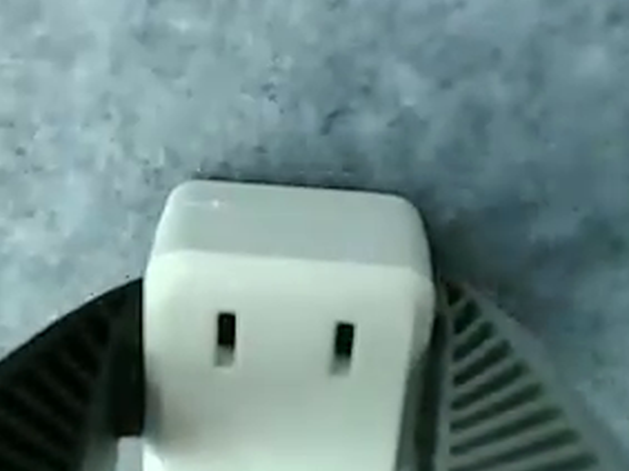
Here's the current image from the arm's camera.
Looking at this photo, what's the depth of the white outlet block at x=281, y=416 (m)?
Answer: 0.113 metres
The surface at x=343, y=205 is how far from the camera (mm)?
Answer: 112 millimetres
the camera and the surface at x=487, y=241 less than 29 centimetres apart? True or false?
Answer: true
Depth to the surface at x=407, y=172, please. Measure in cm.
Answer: 11.5 centimetres
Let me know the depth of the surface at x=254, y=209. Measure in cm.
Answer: 11.0 centimetres
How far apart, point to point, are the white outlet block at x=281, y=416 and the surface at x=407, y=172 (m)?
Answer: 0.031 metres
